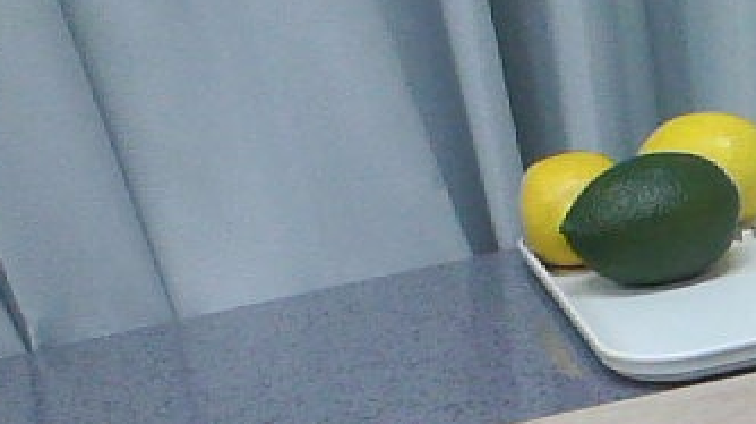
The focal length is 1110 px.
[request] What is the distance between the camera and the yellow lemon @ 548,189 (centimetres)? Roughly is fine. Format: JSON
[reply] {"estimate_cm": 60}
